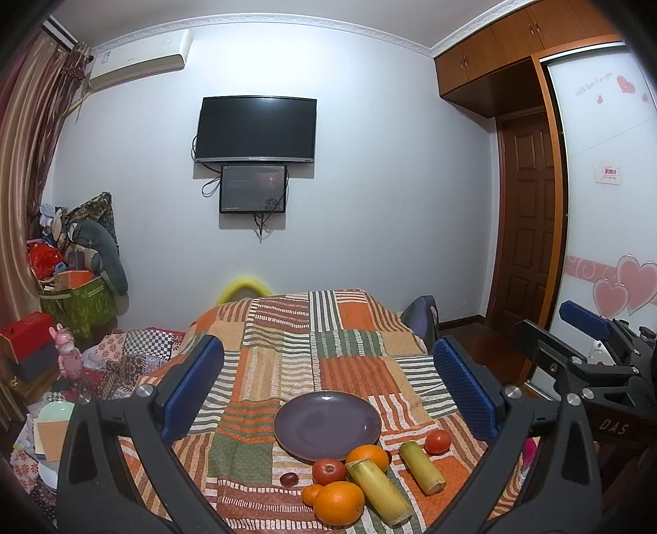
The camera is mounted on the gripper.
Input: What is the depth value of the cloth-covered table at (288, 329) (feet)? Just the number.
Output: 2.5
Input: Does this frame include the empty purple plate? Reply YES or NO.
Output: YES.
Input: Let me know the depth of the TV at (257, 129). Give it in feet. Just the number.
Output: 4.3
